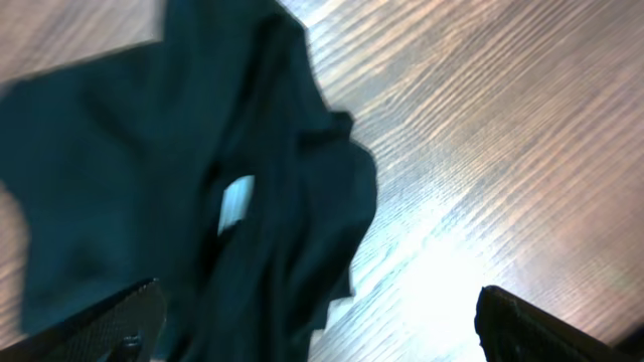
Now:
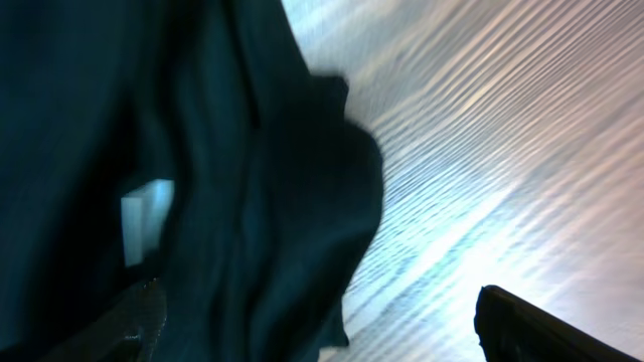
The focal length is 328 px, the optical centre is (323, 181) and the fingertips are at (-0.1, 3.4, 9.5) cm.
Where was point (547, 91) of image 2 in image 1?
[484, 126]
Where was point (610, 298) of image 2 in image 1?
[538, 273]
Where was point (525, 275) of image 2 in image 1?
[477, 257]
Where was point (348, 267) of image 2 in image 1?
[353, 246]
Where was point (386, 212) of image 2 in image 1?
[378, 209]
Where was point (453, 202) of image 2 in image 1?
[424, 202]
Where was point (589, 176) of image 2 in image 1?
[516, 185]
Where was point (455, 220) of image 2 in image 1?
[426, 216]
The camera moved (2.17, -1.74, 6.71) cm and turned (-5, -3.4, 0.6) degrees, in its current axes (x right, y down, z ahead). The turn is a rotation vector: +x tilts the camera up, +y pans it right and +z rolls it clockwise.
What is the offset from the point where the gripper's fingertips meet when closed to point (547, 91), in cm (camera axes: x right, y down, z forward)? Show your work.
Match in image 1: (484, 126)
Lens distortion: small
With the camera's turn undone = (484, 126) rotated by (5, 3.4, -0.6) degrees = (512, 92)
Parallax in x = 512 − 547 = -35 px
Pixels from centre = 512 − 323 = 189 px
Depth = (focal length × move right − pixels from centre × move ahead) ÷ parallax = (328 × 2.17 − 189 × 6.71) ÷ (-35) = (711.76 − 1268.19) ÷ (-35) = -556.43 ÷ (-35) = 15.9 cm
Right of the camera ≈ 11.0 cm
Down from the camera ≈ -4.5 cm
Offset = (right, down, depth) − fingertips = (11.0, -4.5, 15.9) − (-0.1, 3.4, 9.5) = (11.1, -7.9, 6.4) cm
Between the fingers? no
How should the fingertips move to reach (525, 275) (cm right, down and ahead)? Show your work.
Match in image 1: (477, 257)
Lens distortion: small
With the camera's turn undone = (477, 257) rotated by (5, 3.4, -0.6) degrees = (499, 227)
Parallax in y = 227 − 275 = -48 px
Pixels from centre = 227 − 181 = 46 px
Depth = (focal length × move down − pixels from centre × move ahead) ÷ parallax = (328 × (-1.74) − 46 × 6.71) ÷ (-48) = (-570.72 − 308.66) ÷ (-48) = -879.38 ÷ (-48) = 18.3 cm
Right of the camera = (x − centre x) × depth ÷ focal length = (525 − 323) × 18.3 ÷ 328 = 11.3 cm
Down from the camera = (y − centre y) × depth ÷ focal length = (275 − 181) × 18.3 ÷ 328 = 5.2 cm
Offset = (right, down, depth) − fingertips = (11.3, 5.2, 18.3) − (-0.1, 3.4, 9.5) = (11.4, 1.8, 8.8) cm
Between the fingers? no
